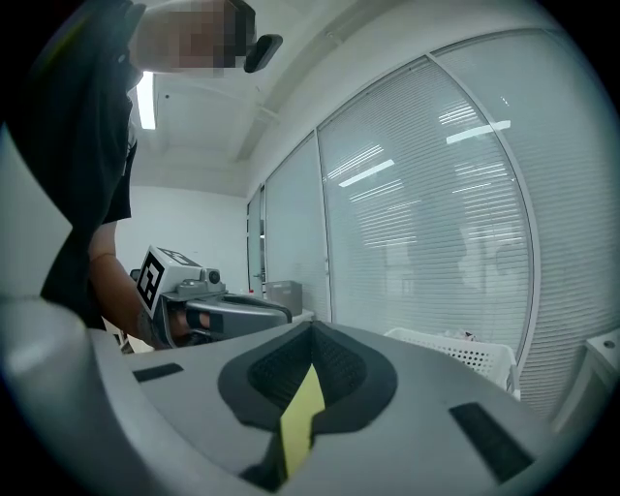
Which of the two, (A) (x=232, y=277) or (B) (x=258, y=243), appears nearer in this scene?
(B) (x=258, y=243)

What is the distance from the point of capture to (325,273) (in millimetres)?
1005

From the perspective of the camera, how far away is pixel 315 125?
1.111 metres

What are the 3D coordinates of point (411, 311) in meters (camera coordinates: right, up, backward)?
(0.483, -0.312, -0.596)

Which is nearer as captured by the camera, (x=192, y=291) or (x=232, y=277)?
(x=192, y=291)

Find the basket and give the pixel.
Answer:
(455,352)

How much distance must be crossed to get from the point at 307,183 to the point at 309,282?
837 mm

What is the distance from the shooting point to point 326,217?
103.7 cm

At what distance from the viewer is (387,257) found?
71.3 cm

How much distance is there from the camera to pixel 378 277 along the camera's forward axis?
2.444 feet

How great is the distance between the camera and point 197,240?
209.7 centimetres

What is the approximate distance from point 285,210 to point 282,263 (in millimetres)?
559

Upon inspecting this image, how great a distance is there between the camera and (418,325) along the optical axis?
557 millimetres

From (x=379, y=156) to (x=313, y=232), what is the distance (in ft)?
2.280

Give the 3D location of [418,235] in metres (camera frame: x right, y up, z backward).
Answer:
(0.494, 0.052, -0.591)

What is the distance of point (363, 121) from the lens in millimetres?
779

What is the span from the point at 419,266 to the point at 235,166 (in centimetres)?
339.5

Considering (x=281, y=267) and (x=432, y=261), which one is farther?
(x=281, y=267)
